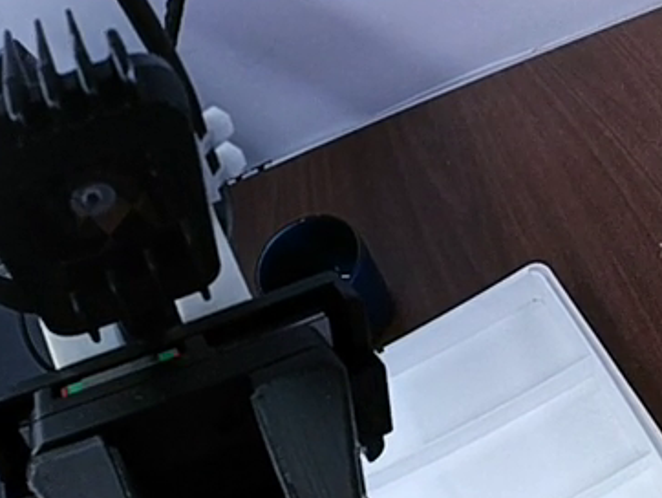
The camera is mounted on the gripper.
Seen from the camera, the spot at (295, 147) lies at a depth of 75cm.
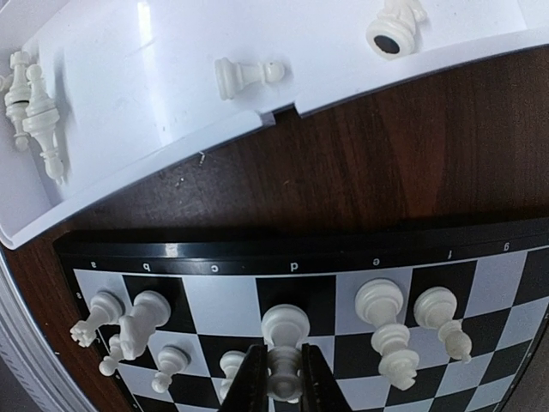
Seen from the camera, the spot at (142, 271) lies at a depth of 12cm.
